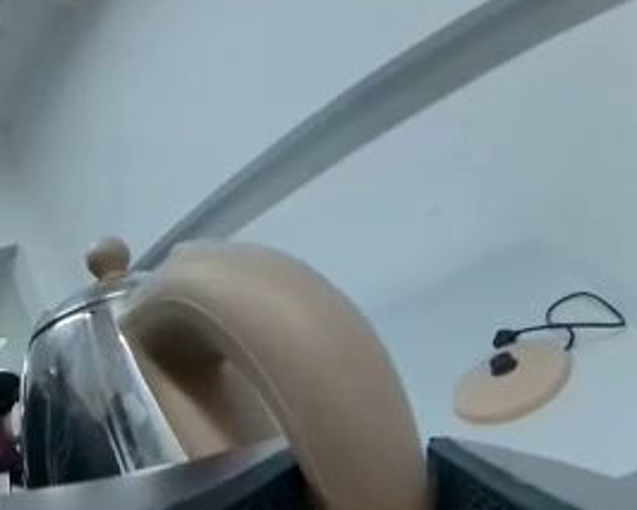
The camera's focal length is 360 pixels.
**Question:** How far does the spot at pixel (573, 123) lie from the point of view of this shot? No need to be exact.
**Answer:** Roughly 930 millimetres from the viewpoint.

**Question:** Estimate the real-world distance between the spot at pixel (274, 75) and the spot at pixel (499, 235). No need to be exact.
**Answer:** roughly 960 millimetres

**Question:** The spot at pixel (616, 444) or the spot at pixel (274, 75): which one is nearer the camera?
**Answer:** The spot at pixel (616, 444), by the look of it.

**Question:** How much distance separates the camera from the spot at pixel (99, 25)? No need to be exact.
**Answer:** 1595 millimetres or so.

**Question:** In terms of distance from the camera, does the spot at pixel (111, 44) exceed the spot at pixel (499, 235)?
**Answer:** yes

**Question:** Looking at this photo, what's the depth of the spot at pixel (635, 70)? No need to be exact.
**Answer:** Roughly 796 millimetres.

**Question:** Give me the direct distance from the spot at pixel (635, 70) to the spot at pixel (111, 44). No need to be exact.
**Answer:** approx 2207 millimetres

